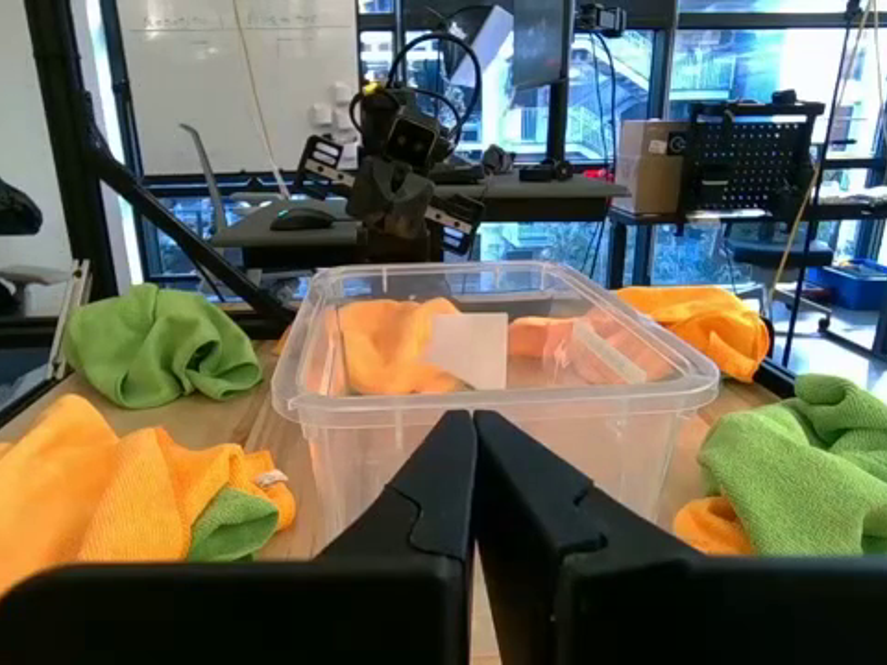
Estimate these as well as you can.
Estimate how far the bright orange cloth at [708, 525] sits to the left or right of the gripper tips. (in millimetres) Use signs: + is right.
152
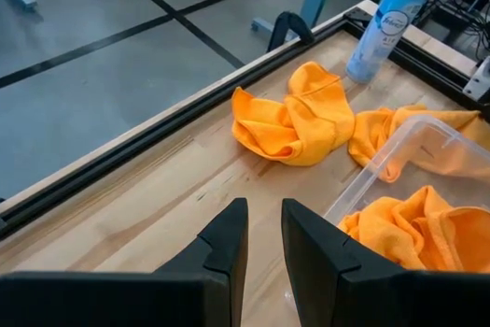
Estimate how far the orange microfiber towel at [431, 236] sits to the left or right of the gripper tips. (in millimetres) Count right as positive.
200
